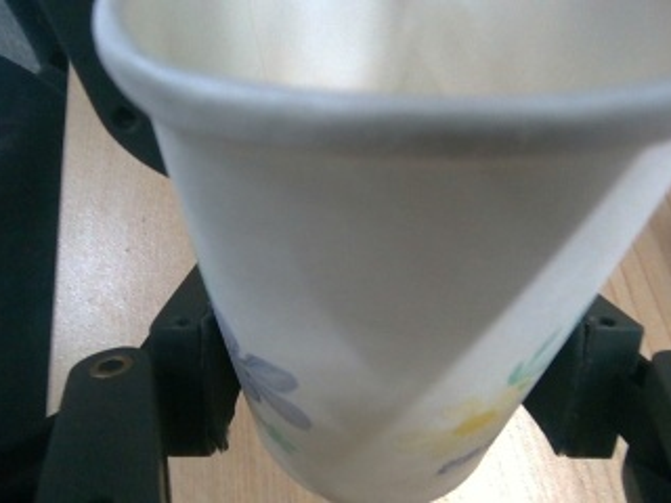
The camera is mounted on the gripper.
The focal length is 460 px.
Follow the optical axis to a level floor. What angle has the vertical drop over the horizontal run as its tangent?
approximately 71 degrees
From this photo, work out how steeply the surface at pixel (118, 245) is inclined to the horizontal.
approximately 0 degrees
